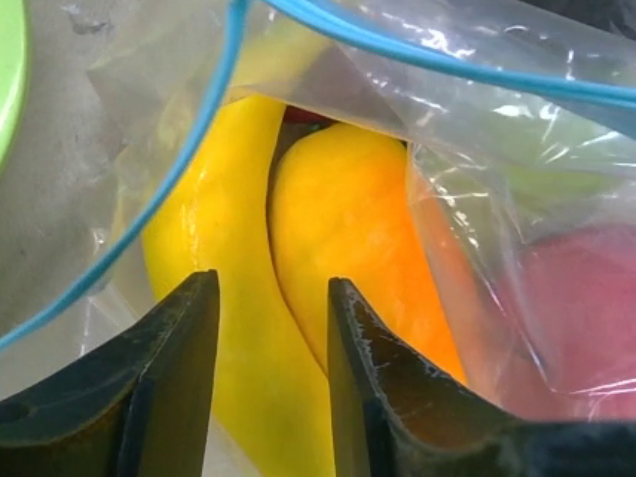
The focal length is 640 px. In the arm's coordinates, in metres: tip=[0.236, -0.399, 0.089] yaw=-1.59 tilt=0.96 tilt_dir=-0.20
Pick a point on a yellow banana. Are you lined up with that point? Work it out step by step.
Yellow banana: pixel (205, 232)
Spot straight below the gripper: (255, 283)
Gap right in the picture ≈ -0.013 m
Gap up in the picture ≈ 0.013 m
Picture right, in the arm's axes = (cos(yaw), sin(yaw)) = (cos(-1.59), sin(-1.59)) = (-0.019, -1.000)
Picture up, in the arm's axes = (-sin(yaw), cos(yaw)) = (1.000, -0.019)
Move = gap right × picture right + gap up × picture up = -0.013 × (-0.019, -1.000) + 0.013 × (1.000, -0.019) = (0.013, 0.013) m
Goal = tip + move = (0.236, -0.399) + (0.013, 0.013) = (0.249, -0.386) m
Distance to move = √(0.013² + 0.013²) = 0.018 m
Lined up (within 0.02 m)? 0.018 < 0.02, so yes
